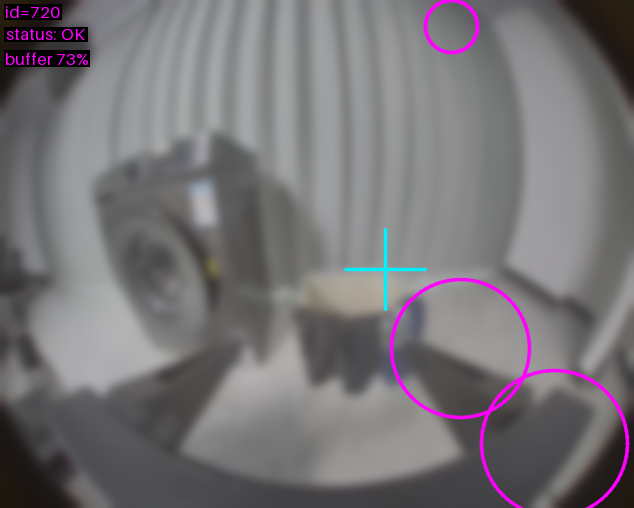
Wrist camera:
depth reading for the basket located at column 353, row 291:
71.3 centimetres
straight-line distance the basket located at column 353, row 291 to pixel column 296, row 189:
57.2 centimetres
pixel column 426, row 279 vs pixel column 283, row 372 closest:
Pixel column 283, row 372
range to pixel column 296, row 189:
85.0 centimetres
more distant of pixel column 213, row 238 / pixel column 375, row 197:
Pixel column 375, row 197
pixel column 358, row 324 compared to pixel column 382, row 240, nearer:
Pixel column 358, row 324
